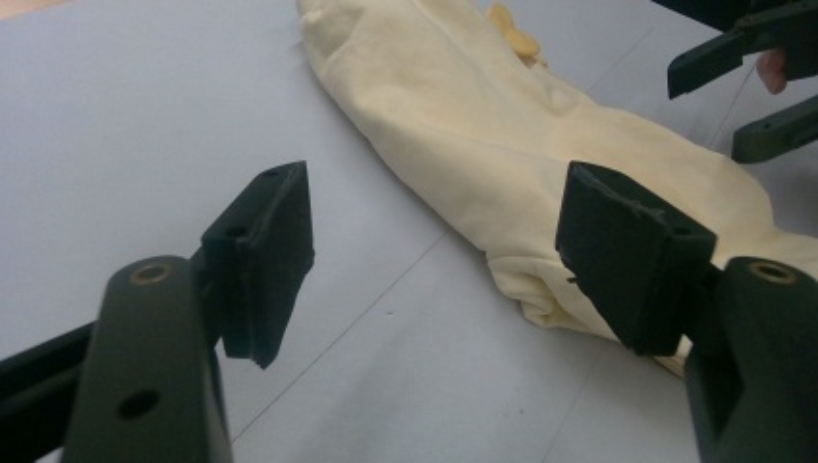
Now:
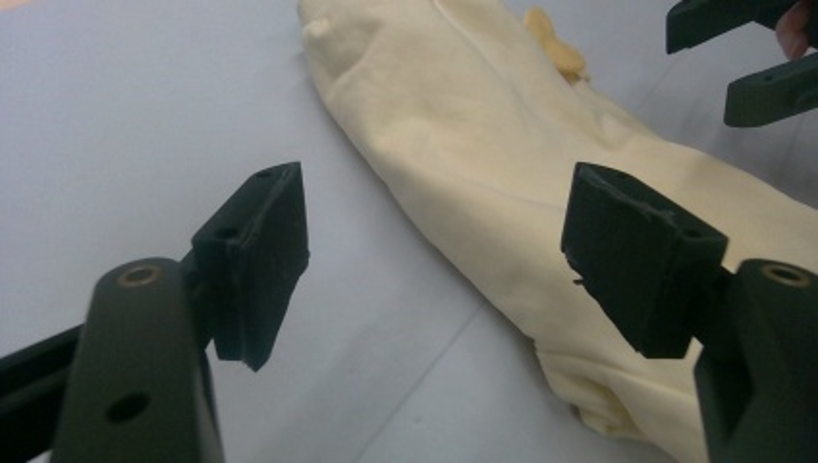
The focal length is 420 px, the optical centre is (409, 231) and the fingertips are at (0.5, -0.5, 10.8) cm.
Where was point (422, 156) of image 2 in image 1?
[396, 112]
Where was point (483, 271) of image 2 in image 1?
[443, 199]
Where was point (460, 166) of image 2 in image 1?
[426, 119]
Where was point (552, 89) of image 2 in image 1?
[510, 68]
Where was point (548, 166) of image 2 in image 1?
[504, 124]
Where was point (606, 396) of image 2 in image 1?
[539, 286]
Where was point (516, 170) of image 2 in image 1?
[473, 124]
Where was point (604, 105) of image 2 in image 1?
[556, 83]
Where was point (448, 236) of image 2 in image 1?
[416, 174]
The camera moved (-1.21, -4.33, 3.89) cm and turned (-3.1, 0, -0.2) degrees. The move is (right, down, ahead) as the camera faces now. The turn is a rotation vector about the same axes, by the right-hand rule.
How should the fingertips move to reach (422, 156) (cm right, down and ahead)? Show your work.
Same point in image 1: (396, 112)
Lens distortion: small
Without the rotation = (396, 112) rotated by (3.1, 0, 0.2) degrees = (396, 87)
Parallax in y = 87 - 156 = -69 px
Pixels from centre = 87 - 231 = -144 px
Depth = (focal length * move down - pixels from centre * move ahead) / parallax = (420 * (-4.33) - (-144) * 3.89) / (-69) = (-1818.6 - (-560.16)) / (-69) = -1258.44 / (-69) = 18.2 cm
Right of the camera = (x - centre x) * depth / focal length = (422 - 409) * 18.2 / 420 = 0.6 cm
Down from the camera = (y - centre y) * depth / focal length = (156 - 231) * 18.2 / 420 = -3.2 cm
From the fingertips = (right, down, depth) - fingertips = (0.6, -3.2, 18.2) - (0.5, -0.5, 10.8) = (0.1, -2.7, 7.4) cm
Between the fingers? no
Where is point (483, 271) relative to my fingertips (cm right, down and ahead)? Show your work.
Same point in image 1: (443, 199)
Lens distortion: small
Without the rotation = (443, 199) rotated by (3.1, 0, 0.2) degrees = (443, 176)
Parallax in y = 176 - 271 = -95 px
Pixels from centre = 176 - 231 = -55 px
Depth = (focal length * move down - pixels from centre * move ahead) / parallax = (420 * (-4.33) - (-55) * 3.89) / (-95) = (-1818.6 - (-213.95)) / (-95) = -1604.65 / (-95) = 16.9 cm
Right of the camera = (x - centre x) * depth / focal length = (483 - 409) * 16.9 / 420 = 3.0 cm
Down from the camera = (y - centre y) * depth / focal length = (271 - 231) * 16.9 / 420 = 1.6 cm
From the fingertips = (right, down, depth) - fingertips = (3.0, 1.6, 16.9) - (0.5, -0.5, 10.8) = (2.5, 2.1, 6.1) cm
Between the fingers? no
